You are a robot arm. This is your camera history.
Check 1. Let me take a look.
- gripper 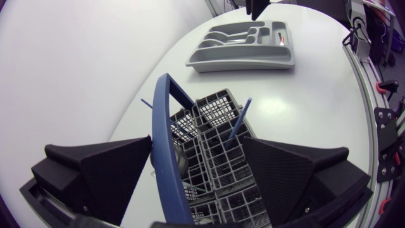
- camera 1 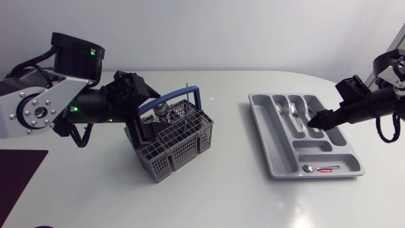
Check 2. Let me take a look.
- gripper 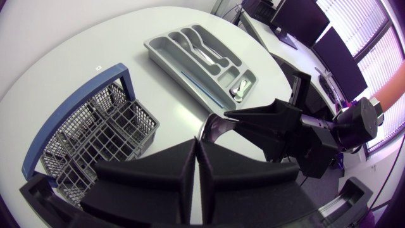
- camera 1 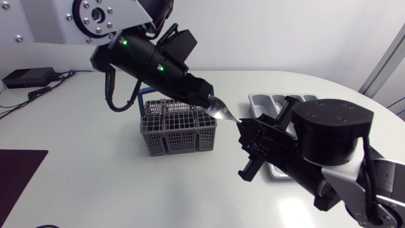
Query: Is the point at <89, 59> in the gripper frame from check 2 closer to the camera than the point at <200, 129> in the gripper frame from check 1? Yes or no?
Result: no
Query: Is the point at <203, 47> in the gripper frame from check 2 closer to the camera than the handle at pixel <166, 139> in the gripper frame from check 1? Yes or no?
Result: no
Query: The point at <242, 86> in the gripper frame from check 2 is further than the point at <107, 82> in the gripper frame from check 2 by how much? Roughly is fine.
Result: about 367 mm
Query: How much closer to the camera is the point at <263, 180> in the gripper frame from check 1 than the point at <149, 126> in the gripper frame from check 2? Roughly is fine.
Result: 171 mm
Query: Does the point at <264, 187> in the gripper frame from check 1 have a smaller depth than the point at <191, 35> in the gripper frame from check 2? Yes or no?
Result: yes
